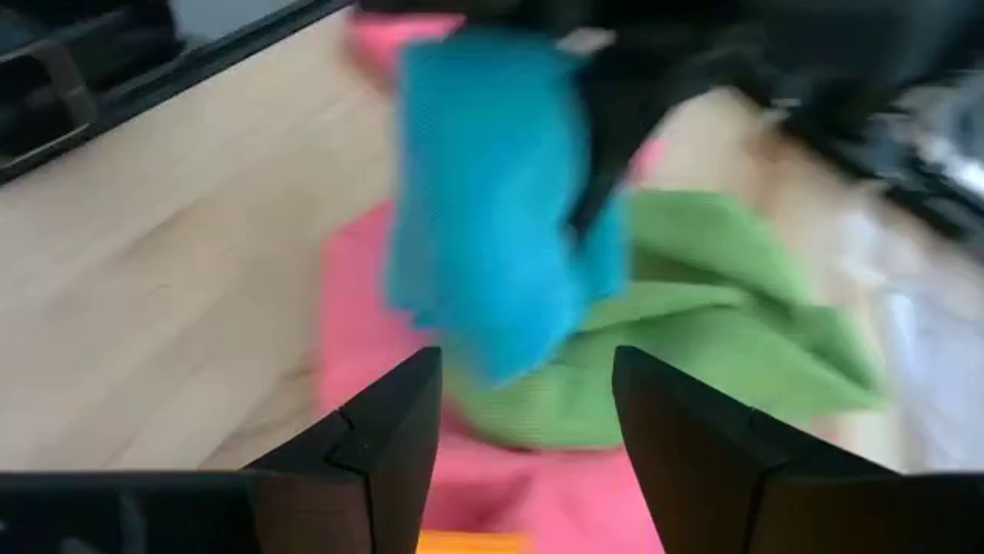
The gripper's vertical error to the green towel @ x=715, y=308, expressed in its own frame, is 4.3 centimetres down.
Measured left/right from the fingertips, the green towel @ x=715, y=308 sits 9.9 centimetres to the right.
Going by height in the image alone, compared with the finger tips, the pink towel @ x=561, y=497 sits lower.
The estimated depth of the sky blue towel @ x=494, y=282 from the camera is 13.9 centimetres.
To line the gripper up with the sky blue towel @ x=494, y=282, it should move 0.9 centimetres to the left and 0.6 centimetres up.
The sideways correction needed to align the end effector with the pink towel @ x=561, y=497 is 1.9 centimetres to the right.
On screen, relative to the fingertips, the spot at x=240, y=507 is lower.
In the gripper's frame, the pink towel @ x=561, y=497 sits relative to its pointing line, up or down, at 10.0 centimetres down.
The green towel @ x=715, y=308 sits 24.3 centimetres from the camera.
